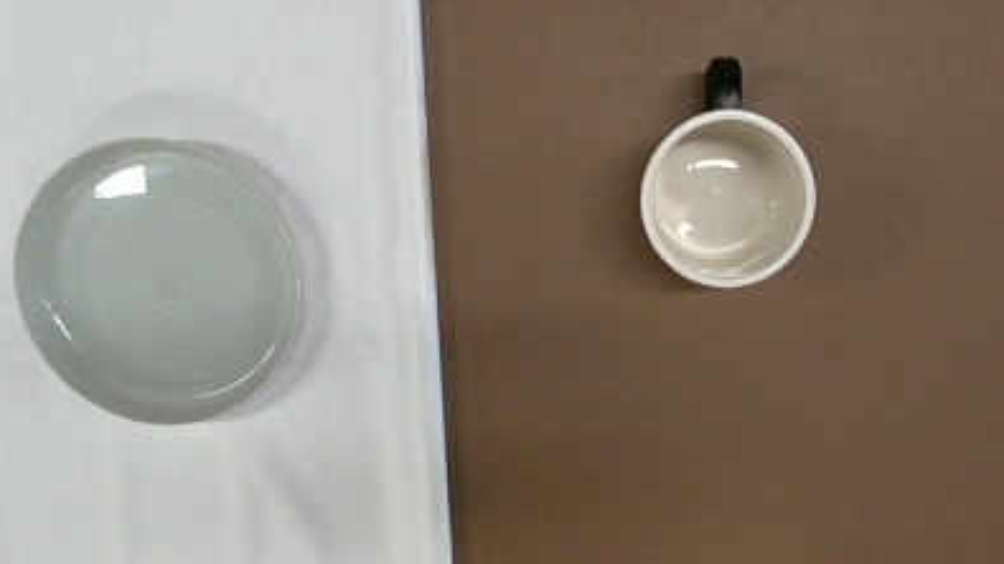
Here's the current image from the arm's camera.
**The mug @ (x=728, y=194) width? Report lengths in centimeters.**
10.2

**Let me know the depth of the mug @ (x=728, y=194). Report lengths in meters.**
0.614

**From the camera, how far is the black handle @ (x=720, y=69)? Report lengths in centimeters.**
57.6

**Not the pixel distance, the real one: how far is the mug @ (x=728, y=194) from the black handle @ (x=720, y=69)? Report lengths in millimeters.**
77

